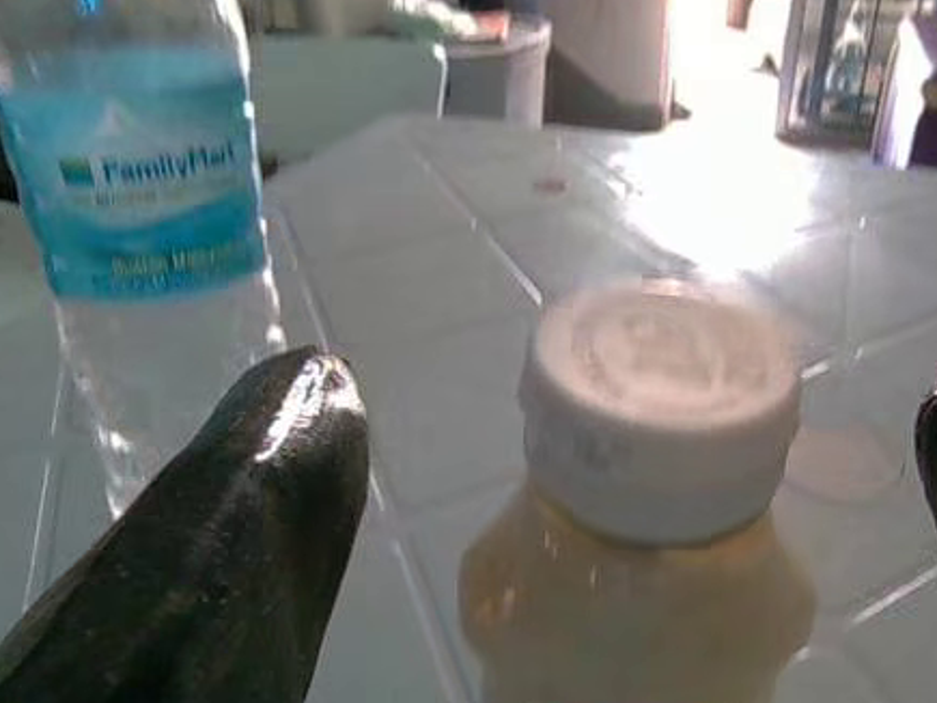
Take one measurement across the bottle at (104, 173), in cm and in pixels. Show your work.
True size ~ 5.5 cm
Edges: (22, 200), (252, 127)
Apparent size = sqrt((252 - 22)**2 + (200 - 127)**2) = 241 px
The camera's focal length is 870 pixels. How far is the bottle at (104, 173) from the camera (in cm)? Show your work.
Depth = focal length * true size / apparent size = 870 * 5.5 / 241 = 19.9 cm
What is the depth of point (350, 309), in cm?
41.9
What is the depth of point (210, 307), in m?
0.218
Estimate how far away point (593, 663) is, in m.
0.109
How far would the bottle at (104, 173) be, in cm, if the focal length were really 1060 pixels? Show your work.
Depth = focal length * true size / apparent size = 1060 * 5.5 / 241 = 24.2 cm
